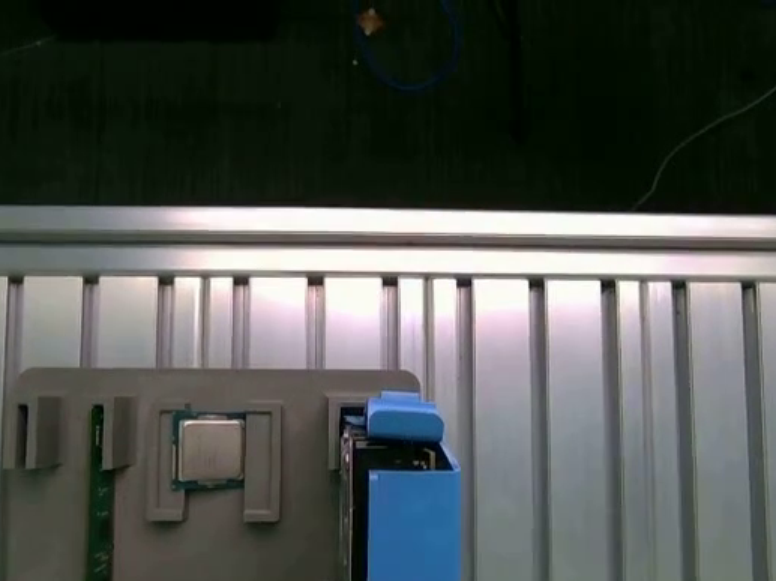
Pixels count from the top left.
Determine the physical width of the processor at (209, 449).
(1) 1.3 in
(2) 0.9 in
1
How far does the processor at (209, 449) sit from the memory stick at (102, 557)?
(1) 17.1 in
(2) 9.4 in
(3) 5.2 in
(4) 2.8 in
4
The disk at (410, 518) or the memory stick at (102, 557), which one's closer?
(1) the memory stick
(2) the disk
2
